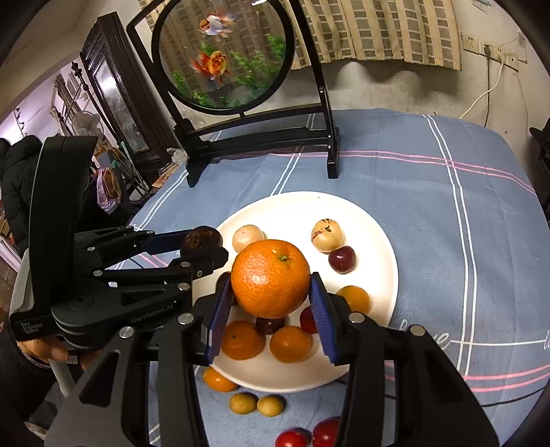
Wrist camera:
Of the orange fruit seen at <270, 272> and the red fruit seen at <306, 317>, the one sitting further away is the red fruit.
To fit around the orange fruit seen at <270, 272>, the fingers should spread 4.2 cm.
